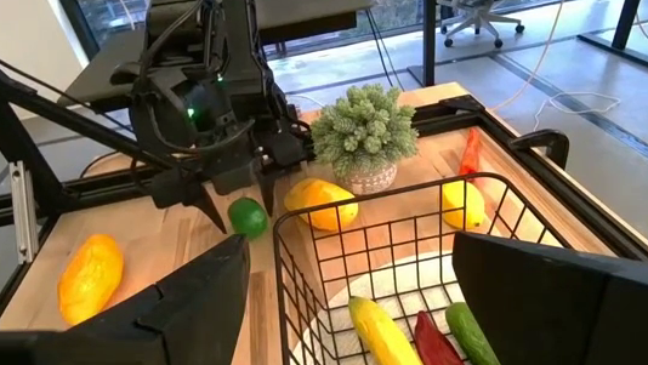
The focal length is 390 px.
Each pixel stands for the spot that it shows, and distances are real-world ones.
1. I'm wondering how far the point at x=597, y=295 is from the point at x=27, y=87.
0.67 metres
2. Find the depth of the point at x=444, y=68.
3.11 metres
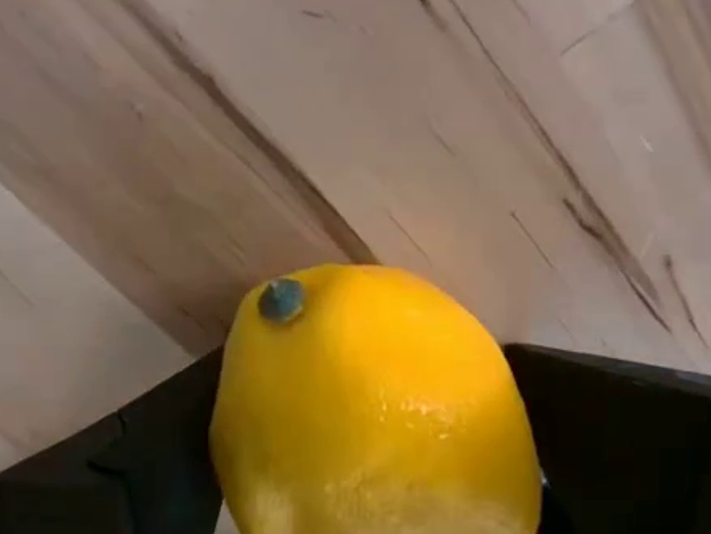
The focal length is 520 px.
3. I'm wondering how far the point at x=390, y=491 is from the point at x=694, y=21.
0.08 metres
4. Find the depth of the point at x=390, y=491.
0.07 metres
